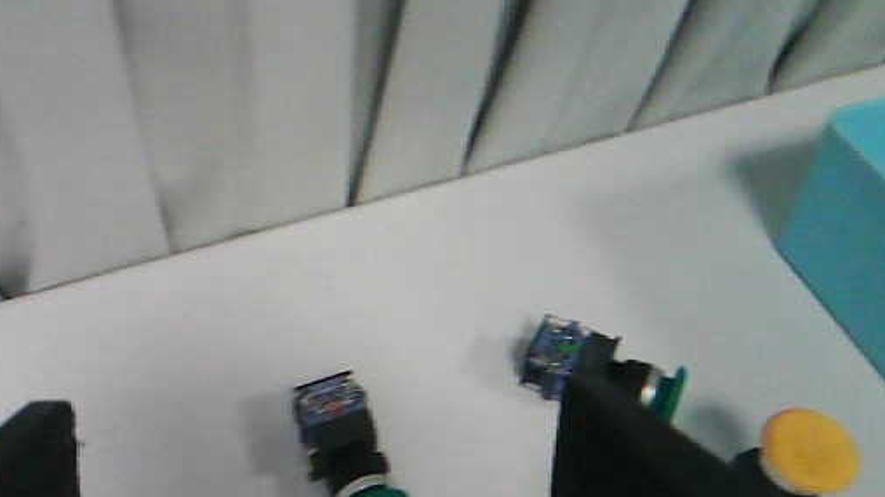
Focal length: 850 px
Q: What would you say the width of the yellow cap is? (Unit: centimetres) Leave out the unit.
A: 3.9
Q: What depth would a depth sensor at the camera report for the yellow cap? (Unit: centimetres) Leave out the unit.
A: 36.1
